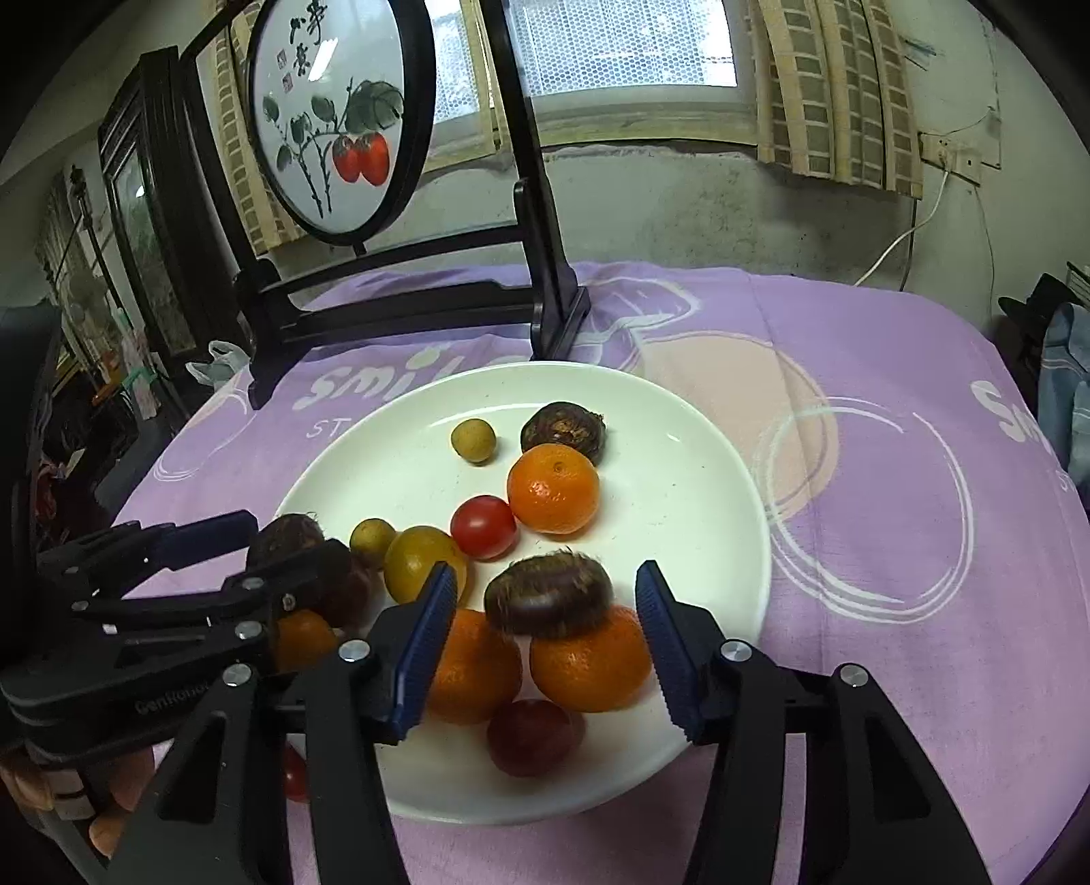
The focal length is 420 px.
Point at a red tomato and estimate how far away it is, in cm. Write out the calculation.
Location: (482, 527)
Edge pixels: (467, 500), (501, 553)
Apparent size = √((501 − 467)² + (553 − 500)²) = 63 px
True size ≈ 2.9 cm
Depth = focal length × true size / apparent size = 420 × 2.9 / 63 = 19.3 cm
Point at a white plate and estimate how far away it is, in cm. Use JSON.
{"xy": [679, 495], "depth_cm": 20.1}
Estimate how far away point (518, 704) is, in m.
0.126
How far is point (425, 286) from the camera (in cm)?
45.9
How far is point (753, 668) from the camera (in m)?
0.070
